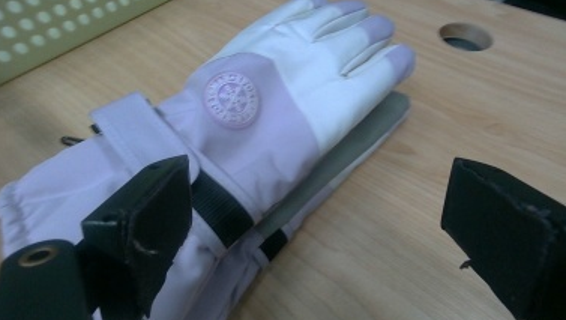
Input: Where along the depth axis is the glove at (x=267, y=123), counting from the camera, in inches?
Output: That's 6.5 in.
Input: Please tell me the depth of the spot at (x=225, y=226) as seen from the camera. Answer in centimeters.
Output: It's roughly 13.5 cm from the lens.
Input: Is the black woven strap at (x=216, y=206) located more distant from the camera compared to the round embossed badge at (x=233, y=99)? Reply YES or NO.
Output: NO
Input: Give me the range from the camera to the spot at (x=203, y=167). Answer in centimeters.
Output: The camera is 14.3 cm from the spot at (x=203, y=167).
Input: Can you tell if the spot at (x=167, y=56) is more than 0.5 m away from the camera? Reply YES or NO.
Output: NO
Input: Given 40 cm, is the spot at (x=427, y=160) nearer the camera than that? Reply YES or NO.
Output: YES
